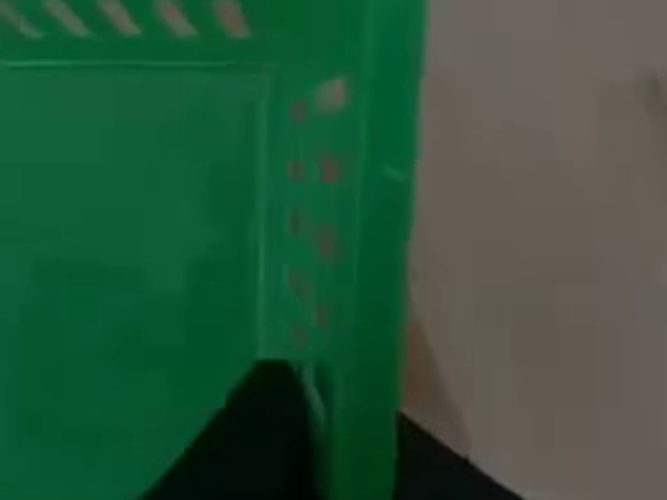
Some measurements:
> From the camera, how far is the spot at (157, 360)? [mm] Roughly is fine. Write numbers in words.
one hundred forty-three millimetres
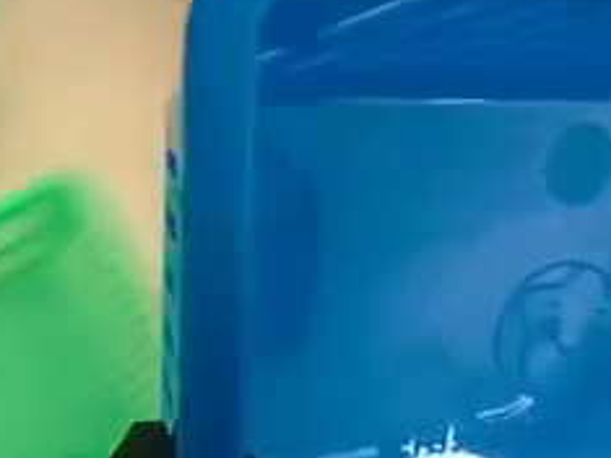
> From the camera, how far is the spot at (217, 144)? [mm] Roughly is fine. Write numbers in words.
sixty-seven millimetres
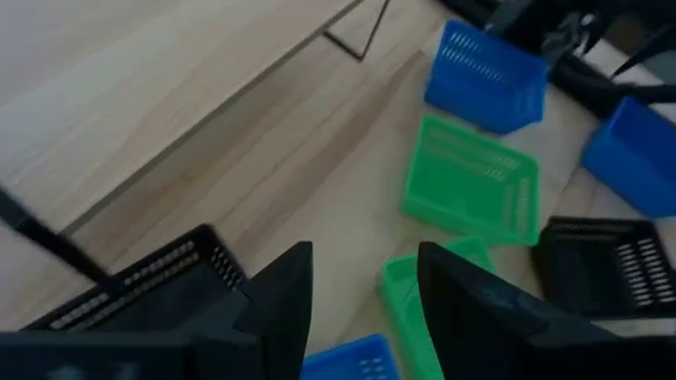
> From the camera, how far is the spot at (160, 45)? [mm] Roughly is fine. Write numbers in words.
two hundred eighty-one millimetres
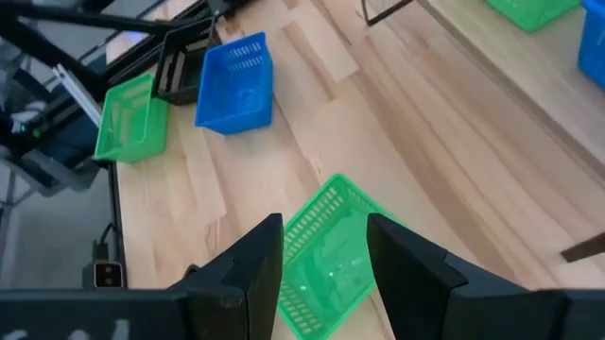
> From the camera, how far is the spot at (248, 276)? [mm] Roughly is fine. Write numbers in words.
sixty-two millimetres
